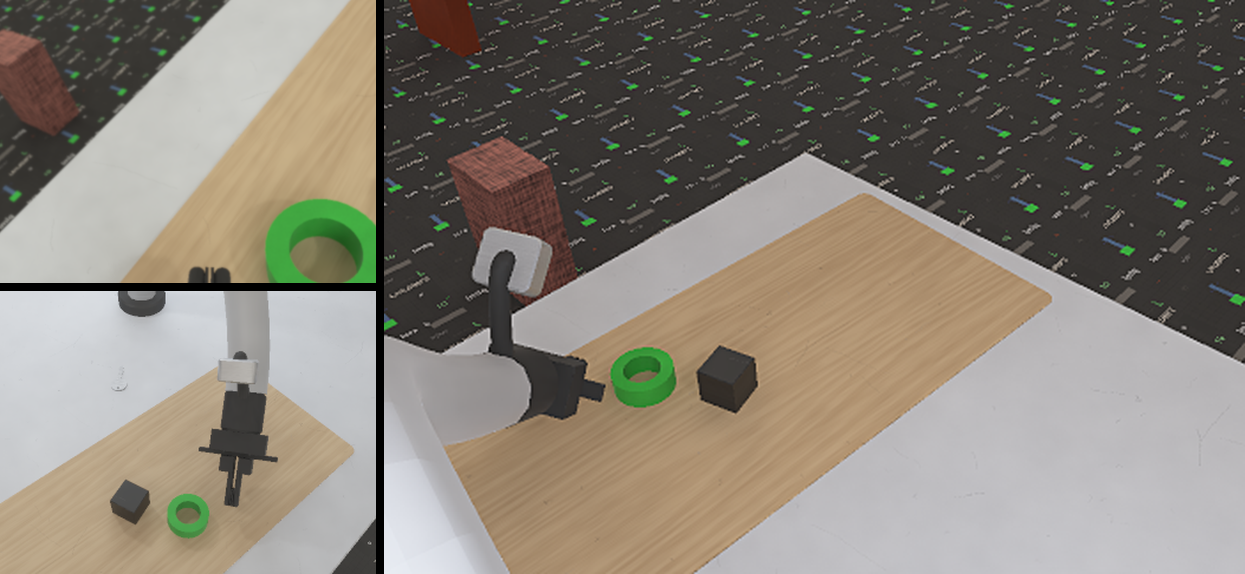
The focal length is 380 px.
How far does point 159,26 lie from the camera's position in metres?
1.838

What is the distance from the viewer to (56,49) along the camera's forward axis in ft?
6.108

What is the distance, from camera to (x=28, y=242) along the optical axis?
0.224 m

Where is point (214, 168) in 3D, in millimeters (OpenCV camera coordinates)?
(17, 17, 232)

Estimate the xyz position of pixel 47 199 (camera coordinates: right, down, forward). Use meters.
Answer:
(-0.088, 0.036, 0.243)

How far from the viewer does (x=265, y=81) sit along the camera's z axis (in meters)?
0.278

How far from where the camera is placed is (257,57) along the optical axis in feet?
0.978

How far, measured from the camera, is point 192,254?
197 millimetres

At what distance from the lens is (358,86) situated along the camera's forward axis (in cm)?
25.5

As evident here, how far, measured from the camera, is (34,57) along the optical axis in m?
1.283

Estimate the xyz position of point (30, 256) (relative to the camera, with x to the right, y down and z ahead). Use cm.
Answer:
(-8.8, 6.5, 21.7)

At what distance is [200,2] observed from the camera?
1920 mm
